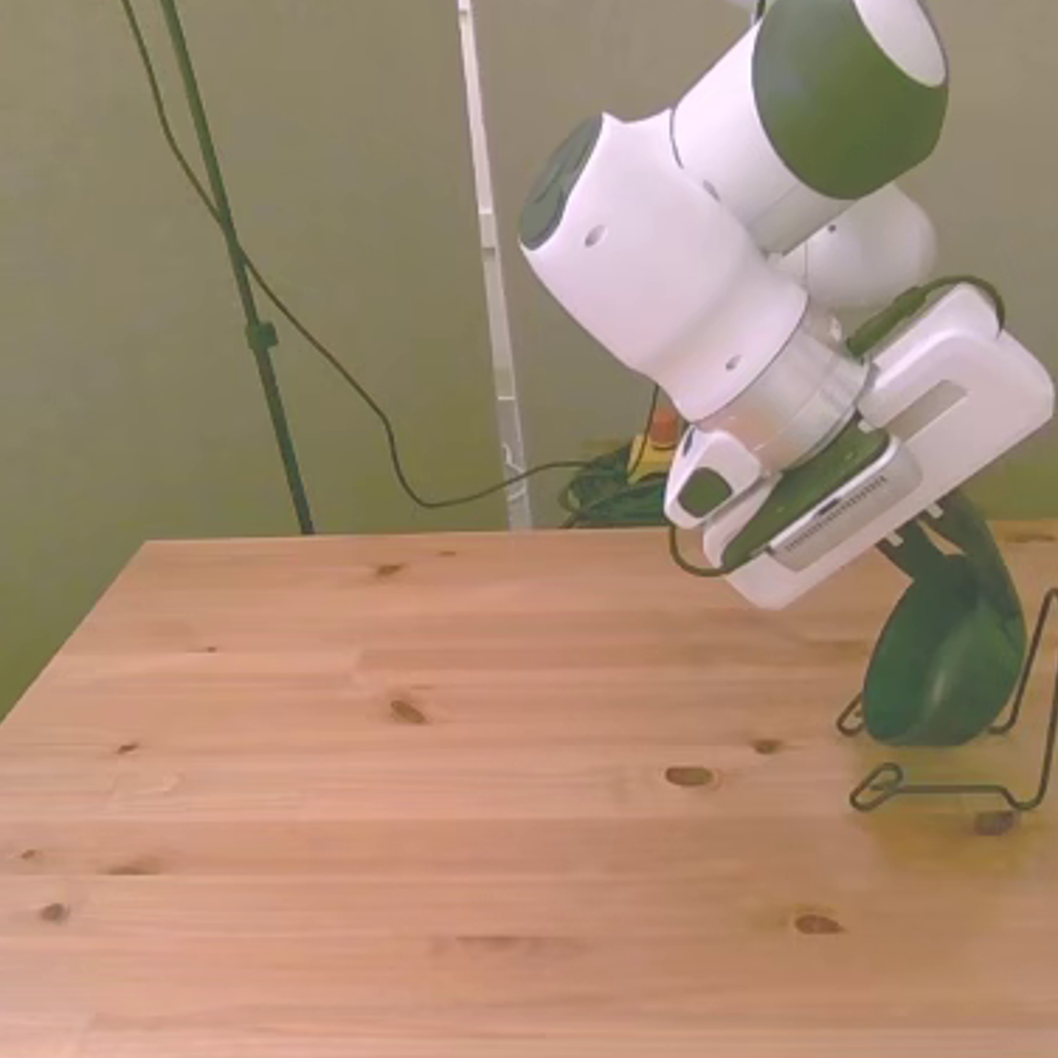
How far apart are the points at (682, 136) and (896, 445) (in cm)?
18.5
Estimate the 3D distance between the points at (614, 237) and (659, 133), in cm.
9.1
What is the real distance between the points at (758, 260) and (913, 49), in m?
0.11
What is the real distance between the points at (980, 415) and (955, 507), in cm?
6.0
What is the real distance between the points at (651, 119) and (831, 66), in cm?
10.6
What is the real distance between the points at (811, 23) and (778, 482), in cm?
21.2
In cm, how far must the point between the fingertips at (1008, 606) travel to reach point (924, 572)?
6.0
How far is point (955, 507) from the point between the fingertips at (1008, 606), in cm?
8.3
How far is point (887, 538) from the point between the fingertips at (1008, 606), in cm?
9.0
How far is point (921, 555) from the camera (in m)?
0.61
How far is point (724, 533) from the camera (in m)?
0.60
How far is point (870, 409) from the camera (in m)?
0.55
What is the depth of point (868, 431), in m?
0.56
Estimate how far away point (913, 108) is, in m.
0.49
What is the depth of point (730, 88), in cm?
51.5
